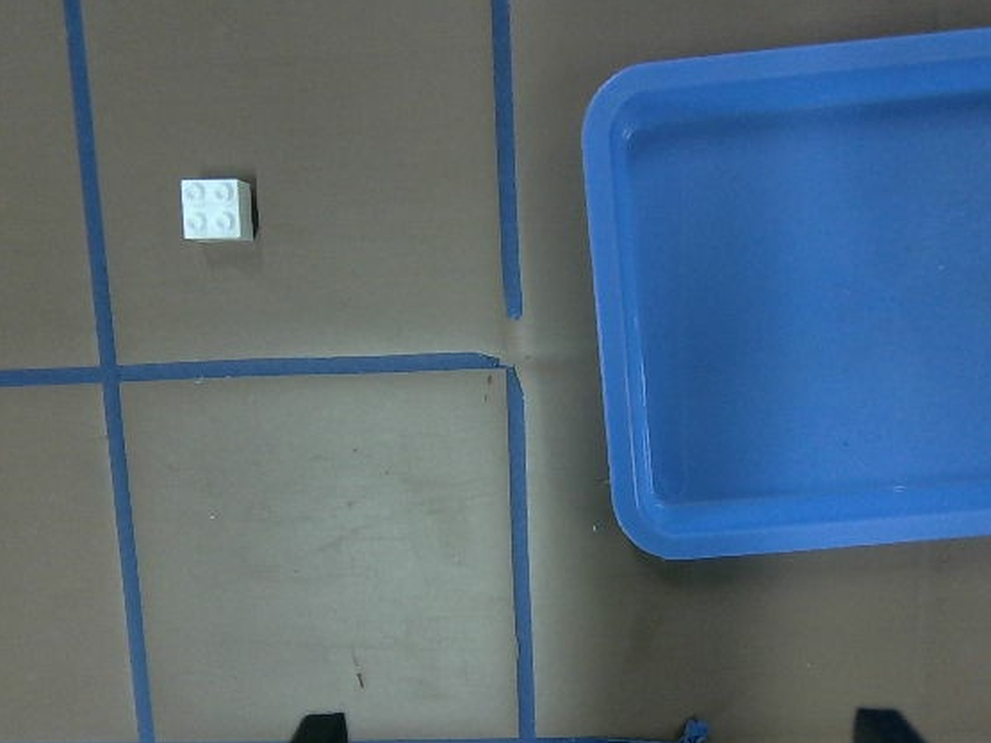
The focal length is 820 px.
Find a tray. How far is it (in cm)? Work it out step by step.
Location: (851, 234)
Edge pixels: (840, 44), (883, 543)
Span in the image = √((883 − 840)² + (543 − 44)²) = 501 px
True span ≈ 26.5 cm
Depth = focal length × true span ÷ span in the image = 820 × 26.5 ÷ 501 = 43.4 cm
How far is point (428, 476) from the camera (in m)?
0.49
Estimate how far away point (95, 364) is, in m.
0.49
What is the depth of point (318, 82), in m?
0.46
